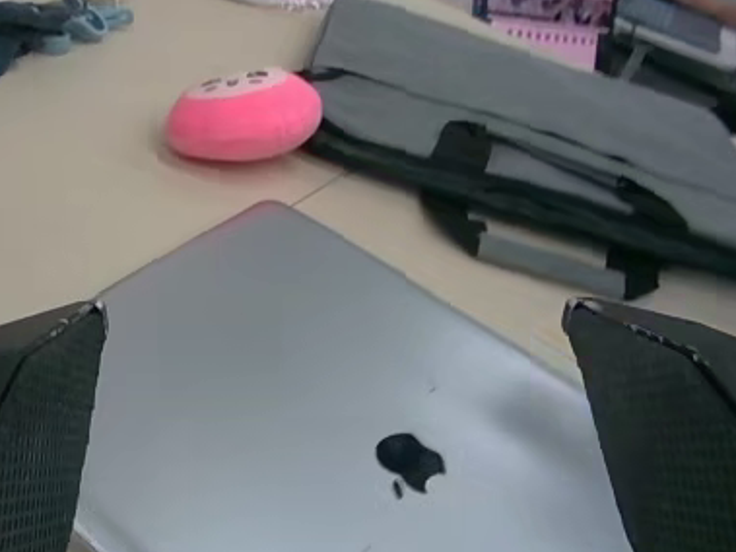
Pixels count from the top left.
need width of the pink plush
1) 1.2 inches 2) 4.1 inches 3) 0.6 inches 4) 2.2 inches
4) 2.2 inches
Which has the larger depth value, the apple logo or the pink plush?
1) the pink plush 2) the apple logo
1) the pink plush
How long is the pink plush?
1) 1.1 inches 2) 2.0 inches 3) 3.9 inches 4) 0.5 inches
3) 3.9 inches
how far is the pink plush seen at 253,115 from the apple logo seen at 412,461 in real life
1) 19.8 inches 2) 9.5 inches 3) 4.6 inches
2) 9.5 inches
